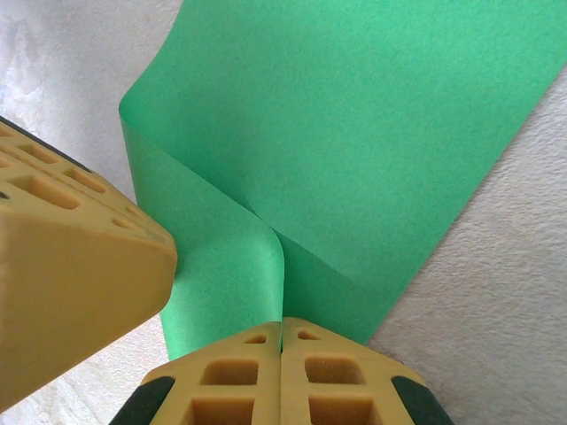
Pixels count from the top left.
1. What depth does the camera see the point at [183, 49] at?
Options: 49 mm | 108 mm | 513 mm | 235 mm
108 mm
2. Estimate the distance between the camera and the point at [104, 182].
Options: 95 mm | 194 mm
95 mm
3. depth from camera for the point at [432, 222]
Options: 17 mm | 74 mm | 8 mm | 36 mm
74 mm
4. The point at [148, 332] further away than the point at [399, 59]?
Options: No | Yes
Yes
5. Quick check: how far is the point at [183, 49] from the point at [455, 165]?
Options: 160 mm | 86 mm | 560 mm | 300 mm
86 mm
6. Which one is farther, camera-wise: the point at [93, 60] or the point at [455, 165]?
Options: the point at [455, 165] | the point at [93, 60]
the point at [93, 60]
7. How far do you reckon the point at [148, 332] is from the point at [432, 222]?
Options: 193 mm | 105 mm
105 mm
